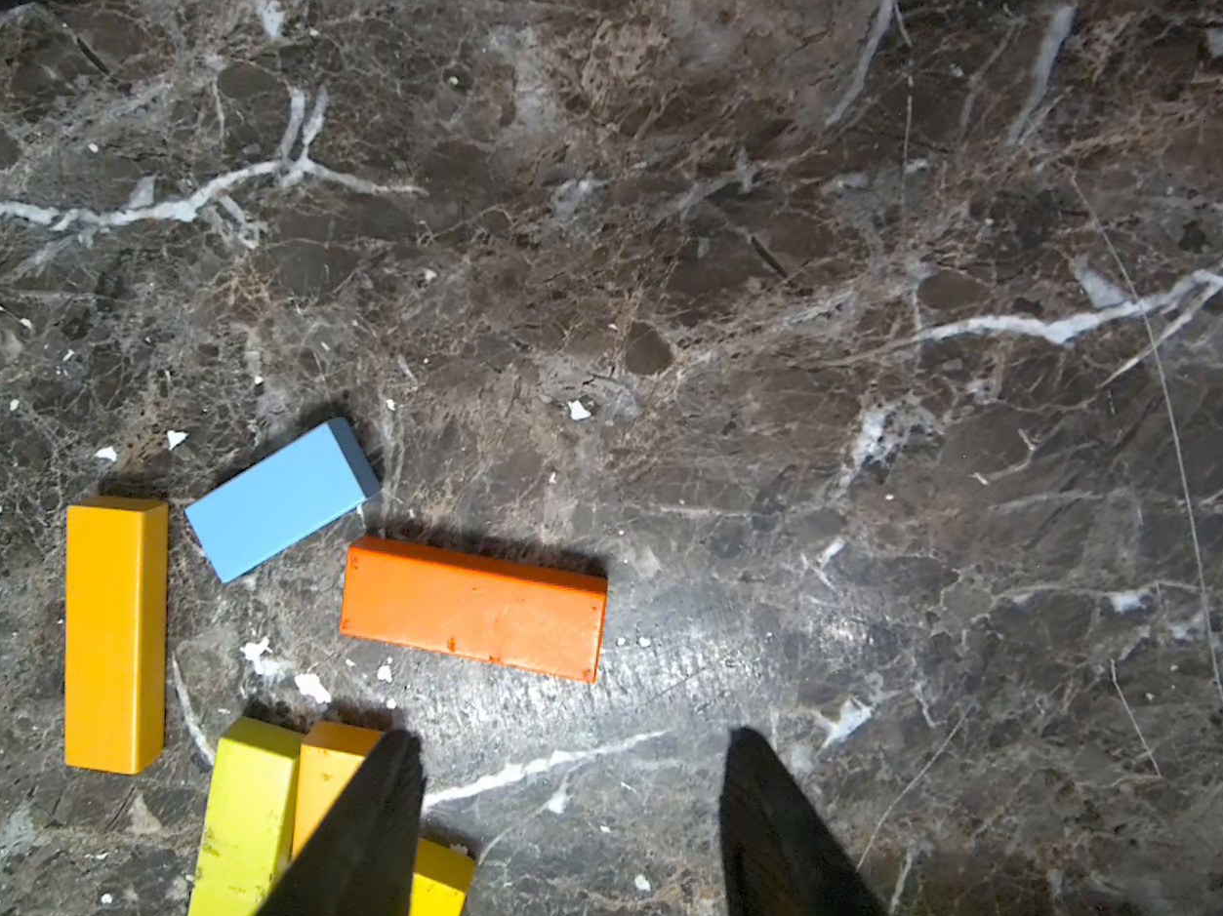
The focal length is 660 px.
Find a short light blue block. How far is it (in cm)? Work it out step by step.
Position in the image: (310, 480)
Opposite edges: (202, 547), (363, 452)
Size in pixels = √((363 - 202)² + (547 - 452)²) = 187 px
Physical size ≈ 6.3 cm
Depth = focal length · physical size / size in pixels = 660 · 6.3 / 187 = 22.2 cm
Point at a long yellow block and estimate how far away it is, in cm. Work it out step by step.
Position in the image: (114, 533)
Opposite edges: (113, 771), (118, 497)
Size in pixels = √((118 - 113)² + (771 - 497)²) = 274 px
Physical size ≈ 9.2 cm
Depth = focal length · physical size / size in pixels = 660 · 9.2 / 274 = 22.2 cm
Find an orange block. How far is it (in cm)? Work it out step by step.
Position in the image: (428, 598)
Opposite edges: (344, 584), (602, 631)
Size in pixels = √((602 - 344)² + (631 - 584)²) = 262 px
Physical size ≈ 8.7 cm
Depth = focal length · physical size / size in pixels = 660 · 8.7 / 262 = 21.9 cm
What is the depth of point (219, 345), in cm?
23.5
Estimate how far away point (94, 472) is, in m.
0.243
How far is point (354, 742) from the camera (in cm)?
23.1
